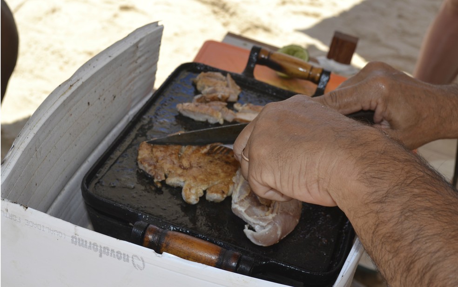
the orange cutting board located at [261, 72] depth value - 1.12 meters.
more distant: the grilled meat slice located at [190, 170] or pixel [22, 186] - The grilled meat slice located at [190, 170].
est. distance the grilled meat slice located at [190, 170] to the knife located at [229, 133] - 0.06 meters.
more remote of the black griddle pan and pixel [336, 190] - The black griddle pan.
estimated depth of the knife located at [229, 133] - 0.79 meters.
